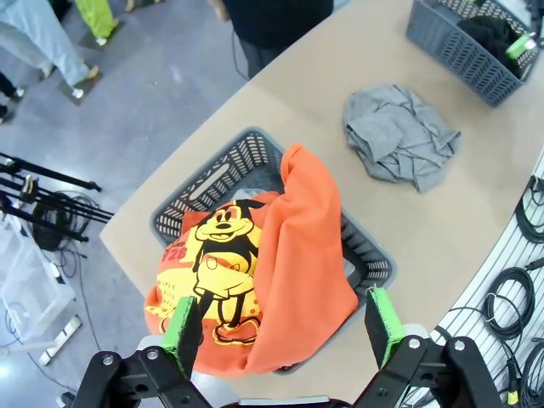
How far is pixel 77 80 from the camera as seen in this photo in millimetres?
1636

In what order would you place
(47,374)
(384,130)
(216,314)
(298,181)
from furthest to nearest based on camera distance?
(47,374), (384,130), (298,181), (216,314)

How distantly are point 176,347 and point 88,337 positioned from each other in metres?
1.798

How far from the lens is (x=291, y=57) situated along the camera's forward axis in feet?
2.023

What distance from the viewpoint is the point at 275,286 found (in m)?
0.344

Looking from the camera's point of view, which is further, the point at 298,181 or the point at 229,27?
the point at 229,27

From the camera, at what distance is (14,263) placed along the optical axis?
1.446 metres

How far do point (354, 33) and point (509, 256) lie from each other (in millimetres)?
669

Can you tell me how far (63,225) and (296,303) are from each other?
1.757 m

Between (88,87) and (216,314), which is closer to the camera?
(216,314)

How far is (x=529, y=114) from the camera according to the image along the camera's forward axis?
0.532 metres

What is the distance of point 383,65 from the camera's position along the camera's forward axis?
59.0cm

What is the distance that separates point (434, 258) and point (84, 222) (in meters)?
1.732

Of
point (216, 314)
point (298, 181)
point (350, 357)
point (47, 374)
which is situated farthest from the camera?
point (47, 374)

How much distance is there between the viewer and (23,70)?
6.351 feet

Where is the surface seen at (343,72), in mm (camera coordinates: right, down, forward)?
(153, -276, 595)

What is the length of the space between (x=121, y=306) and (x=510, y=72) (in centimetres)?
179.7

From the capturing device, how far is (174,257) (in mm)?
398

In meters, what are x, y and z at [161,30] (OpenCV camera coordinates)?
(-0.748, -1.198, 1.795)

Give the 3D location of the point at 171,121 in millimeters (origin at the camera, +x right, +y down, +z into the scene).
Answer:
(-554, -464, 1617)

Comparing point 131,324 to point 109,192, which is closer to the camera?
point 131,324

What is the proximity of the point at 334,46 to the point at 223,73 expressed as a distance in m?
1.181

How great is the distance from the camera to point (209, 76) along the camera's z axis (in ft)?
5.425
